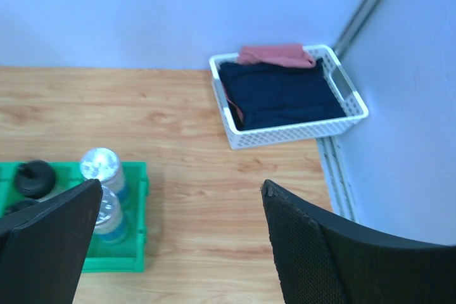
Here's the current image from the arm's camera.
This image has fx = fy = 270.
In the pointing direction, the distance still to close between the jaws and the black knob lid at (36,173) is 6.6 inches.
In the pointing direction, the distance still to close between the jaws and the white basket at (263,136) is 11.7 inches.
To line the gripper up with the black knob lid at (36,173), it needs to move 9.4 inches to the left.
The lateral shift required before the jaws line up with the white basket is 6.1 inches to the right.
